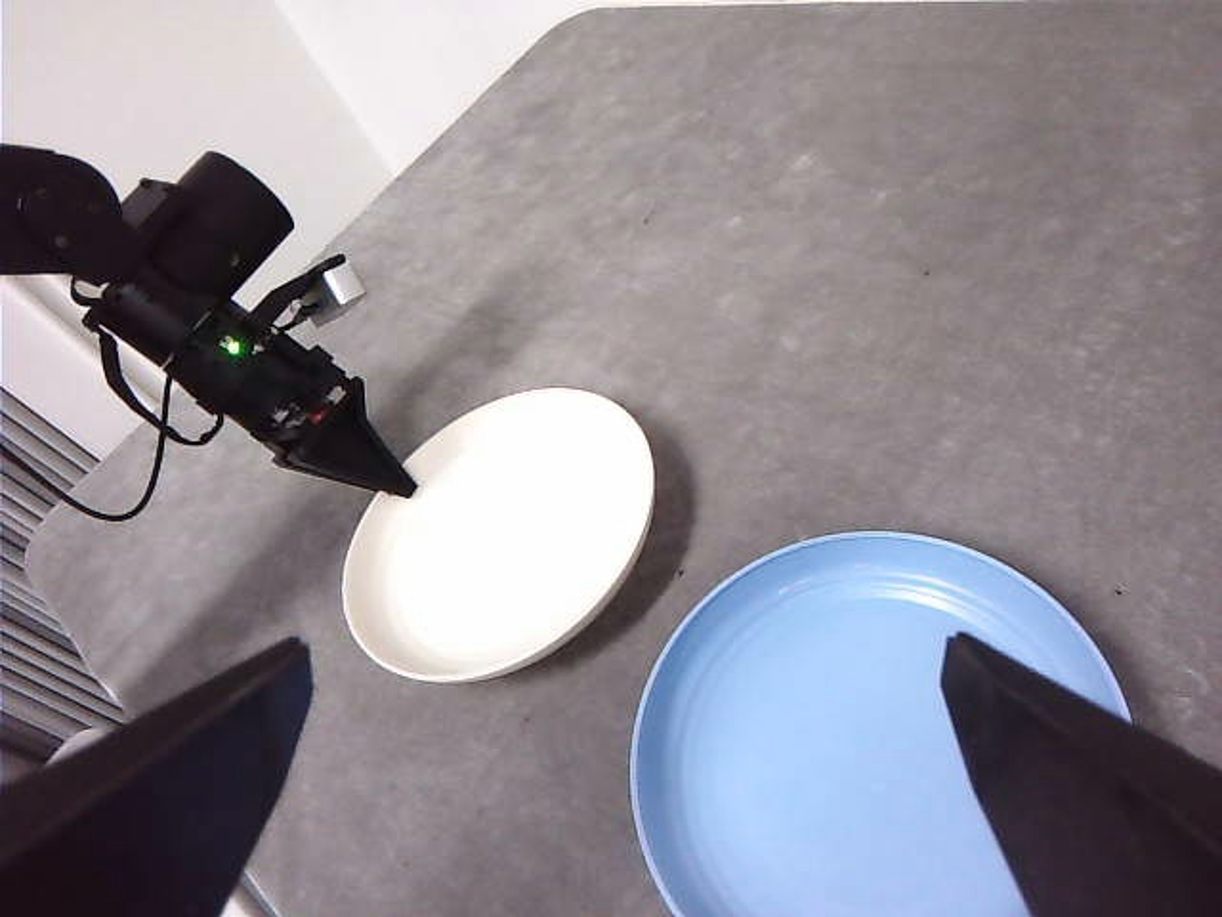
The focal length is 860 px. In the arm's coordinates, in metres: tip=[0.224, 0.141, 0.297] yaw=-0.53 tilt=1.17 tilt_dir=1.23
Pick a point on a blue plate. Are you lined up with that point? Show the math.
Blue plate: at (879, 728)
Going straight down, the gripper lands: below the image
Error right in the image ~ 0.005 m
Error up in the image ~ 0.106 m
Image right, in the arm's axes = (cos(yaw), sin(yaw)) = (cos(-0.53), sin(-0.53)) = (0.863, -0.506)
Image up, in the arm's axes = (-sin(yaw), cos(yaw)) = (0.506, 0.863)
Move = error right * image right + error up * image up = 0.005 * (0.863, -0.506) + 0.106 * (0.506, 0.863) = (0.058, 0.089) m
Target = tip + move = (0.224, 0.141) + (0.058, 0.089) = (0.282, 0.230) m
Length of the move = sqrt(0.058**2 + 0.089**2) = 0.106 m
Lined up (within 0.02 m)? 0.106 >= 0.02, so no
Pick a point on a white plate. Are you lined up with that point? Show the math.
White plate: at (505, 537)
Going straight down, the gripper lands: below the image
Error right in the image ~ -0.182 m
Error up in the image ~ 0.249 m
Image right, in the arm's axes = (cos(yaw), sin(yaw)) = (cos(-0.53), sin(-0.53)) = (0.863, -0.506)
Image up, in the arm's axes = (-sin(yaw), cos(yaw)) = (0.506, 0.863)
Move = error right * image right + error up * image up = -0.182 * (0.863, -0.506) + 0.249 * (0.506, 0.863) = (-0.031, 0.307) m
Target = tip + move = (0.224, 0.141) + (-0.031, 0.307) = (0.193, 0.448) m
Length of the move = sqrt((-0.031)**2 + 0.307**2) = 0.309 m
Lined up (within 0.02 m)? 0.309 >= 0.02, so no
